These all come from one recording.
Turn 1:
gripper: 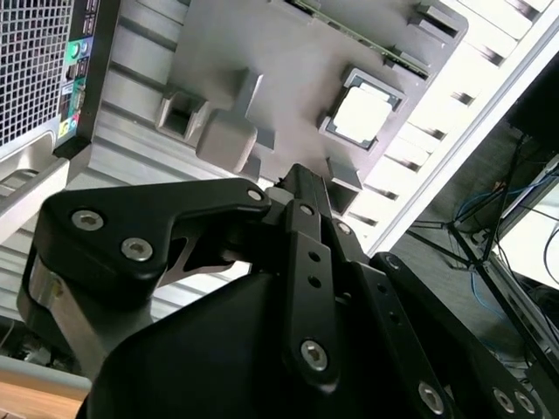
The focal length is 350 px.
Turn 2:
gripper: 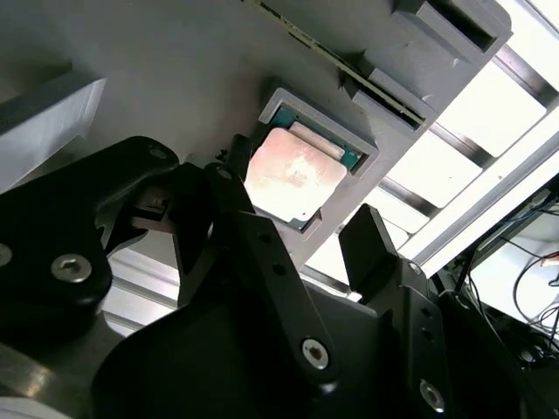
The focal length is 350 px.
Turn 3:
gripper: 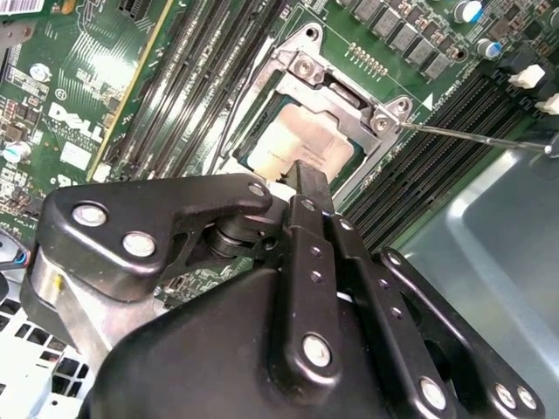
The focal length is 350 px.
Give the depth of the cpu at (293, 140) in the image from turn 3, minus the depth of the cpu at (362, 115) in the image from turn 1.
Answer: -14.4 cm
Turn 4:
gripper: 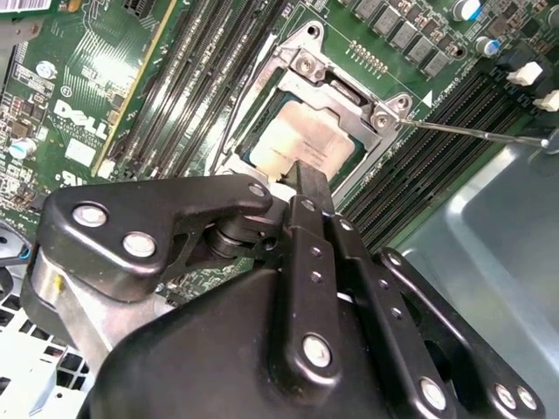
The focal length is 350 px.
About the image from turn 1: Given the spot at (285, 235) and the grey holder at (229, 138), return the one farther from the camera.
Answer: the grey holder at (229, 138)
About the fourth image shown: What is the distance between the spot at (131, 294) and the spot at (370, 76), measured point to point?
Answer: 14.4 cm
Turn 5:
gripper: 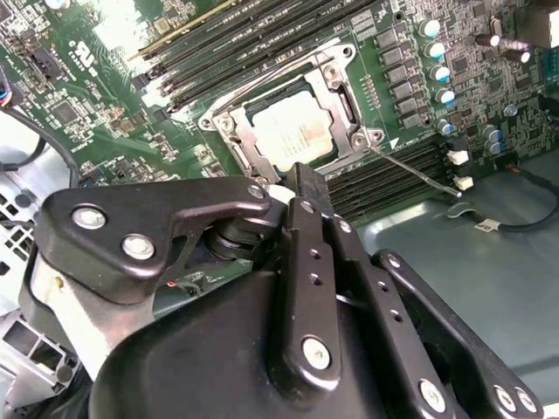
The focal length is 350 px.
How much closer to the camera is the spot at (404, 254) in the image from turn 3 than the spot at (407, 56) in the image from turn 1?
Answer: 6.7 cm
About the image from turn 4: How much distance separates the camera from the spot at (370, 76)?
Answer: 16.4 cm
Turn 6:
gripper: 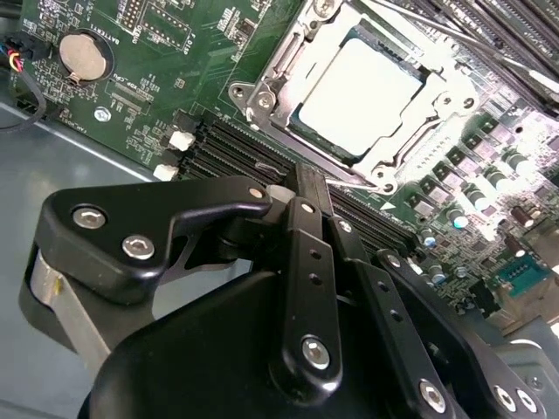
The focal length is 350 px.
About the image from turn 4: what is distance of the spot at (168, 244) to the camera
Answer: 7.4 cm
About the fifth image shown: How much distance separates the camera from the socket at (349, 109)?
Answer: 21.1 cm
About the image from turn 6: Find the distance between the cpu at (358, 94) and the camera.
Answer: 15.4 cm
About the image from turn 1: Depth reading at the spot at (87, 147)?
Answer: 33.3 cm
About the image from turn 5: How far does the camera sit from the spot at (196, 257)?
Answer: 10.4 cm
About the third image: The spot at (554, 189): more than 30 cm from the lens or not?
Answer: nope
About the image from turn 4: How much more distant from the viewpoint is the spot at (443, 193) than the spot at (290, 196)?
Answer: 6.3 cm
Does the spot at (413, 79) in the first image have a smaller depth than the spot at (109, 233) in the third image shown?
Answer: nope
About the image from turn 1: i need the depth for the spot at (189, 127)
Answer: 29.7 cm
